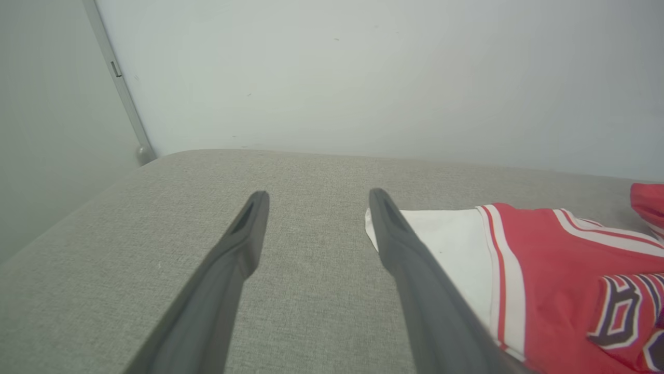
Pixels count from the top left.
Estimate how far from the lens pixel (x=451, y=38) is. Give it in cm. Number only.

47.8

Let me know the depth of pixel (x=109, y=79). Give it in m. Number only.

0.600

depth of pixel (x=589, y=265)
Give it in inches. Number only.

7.5

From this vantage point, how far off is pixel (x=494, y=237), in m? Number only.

0.240

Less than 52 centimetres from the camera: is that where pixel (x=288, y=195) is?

yes

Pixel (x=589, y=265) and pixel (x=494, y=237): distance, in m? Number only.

0.071

